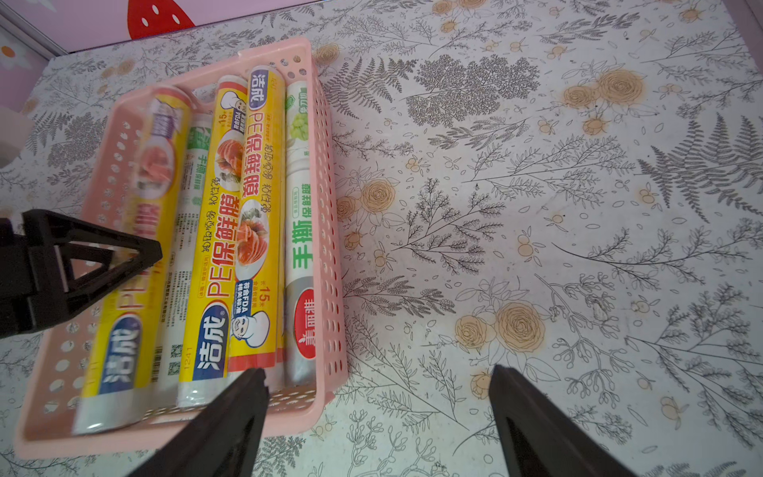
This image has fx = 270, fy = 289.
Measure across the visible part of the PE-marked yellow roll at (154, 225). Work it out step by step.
Physical size ≈ 31.8 cm
Edge pixels: (107, 429), (185, 94)
Apparent size = √((185 - 107)² + (429 - 94)²) = 344 px
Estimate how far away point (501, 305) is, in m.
0.241
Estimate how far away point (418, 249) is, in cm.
27.3
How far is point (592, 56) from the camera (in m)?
0.307
